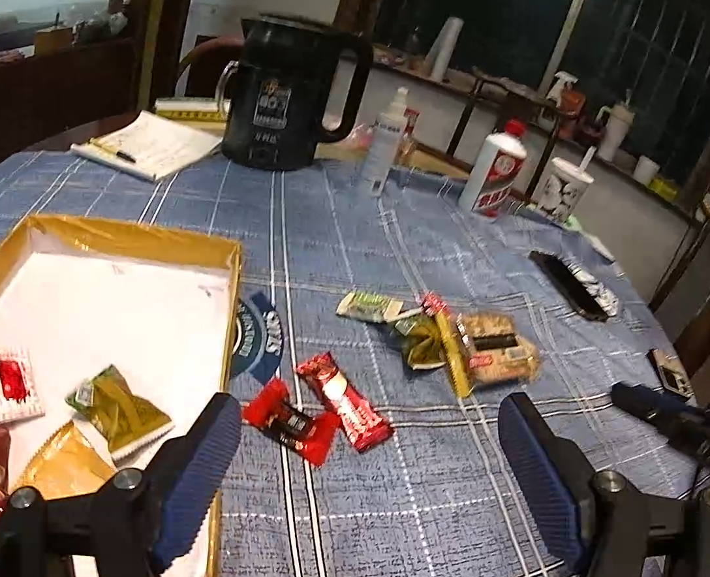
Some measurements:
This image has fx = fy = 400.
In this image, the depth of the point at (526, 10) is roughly 49.1 inches.
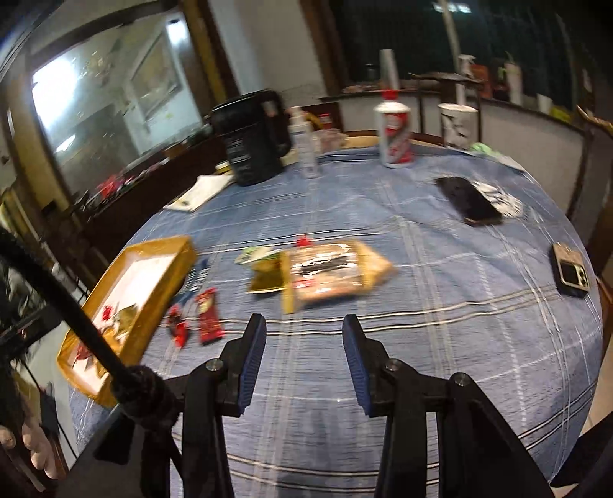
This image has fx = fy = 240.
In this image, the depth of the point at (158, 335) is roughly 10.8 inches.
